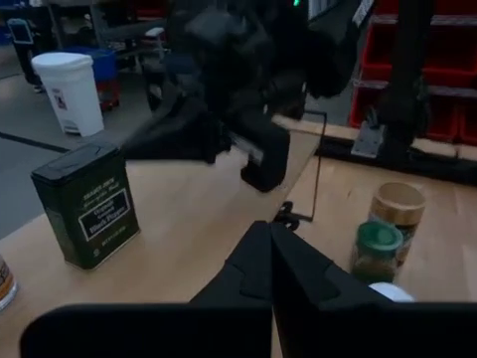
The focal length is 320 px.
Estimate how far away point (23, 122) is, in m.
2.911
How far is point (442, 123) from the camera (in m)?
1.856
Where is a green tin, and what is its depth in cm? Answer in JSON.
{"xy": [88, 204], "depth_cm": 23.6}
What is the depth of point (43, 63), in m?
2.386
